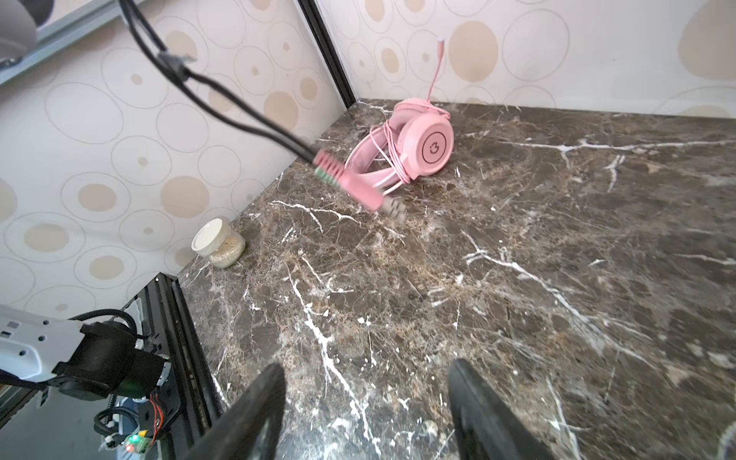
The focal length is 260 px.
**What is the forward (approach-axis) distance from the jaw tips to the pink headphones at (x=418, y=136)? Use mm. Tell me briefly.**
The pink headphones at (x=418, y=136) is 383mm ahead.

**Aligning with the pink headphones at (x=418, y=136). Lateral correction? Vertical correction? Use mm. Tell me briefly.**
The offset is 89mm to the right and 21mm up.

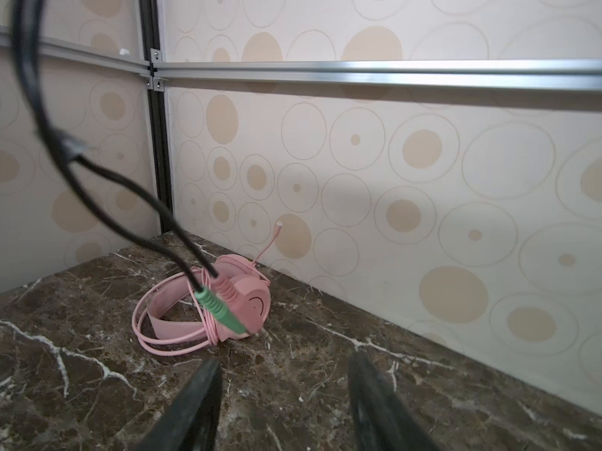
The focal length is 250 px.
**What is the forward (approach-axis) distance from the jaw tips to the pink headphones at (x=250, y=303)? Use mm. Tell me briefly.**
The pink headphones at (x=250, y=303) is 255mm ahead.

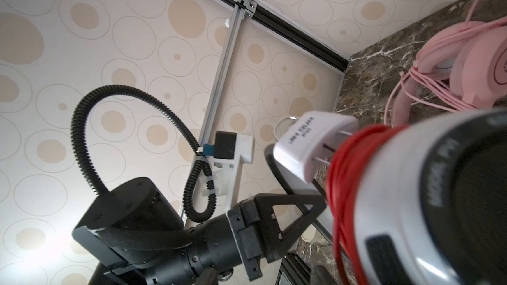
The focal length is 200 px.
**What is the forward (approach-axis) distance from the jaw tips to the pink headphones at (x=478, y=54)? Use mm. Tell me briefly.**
The pink headphones at (x=478, y=54) is 261mm ahead.

